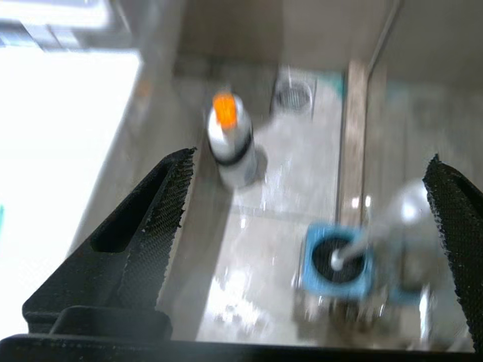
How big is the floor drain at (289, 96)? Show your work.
Real span: about 8.1 cm
Edge pixels: (276, 96), (310, 98)
Span in the image = sqrt((310 - 276)^2 + (98 - 96)^2) = 34 px
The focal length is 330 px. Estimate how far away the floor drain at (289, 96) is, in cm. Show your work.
Depth = focal length * real span / span in the image = 330 * 8.1 / 34 = 78.6 cm
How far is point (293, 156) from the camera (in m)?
0.711
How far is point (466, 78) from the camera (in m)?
0.691
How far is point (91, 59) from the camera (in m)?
0.293
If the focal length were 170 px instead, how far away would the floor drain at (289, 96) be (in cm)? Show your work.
Depth = focal length * real span / span in the image = 170 * 8.1 / 34 = 40.5 cm
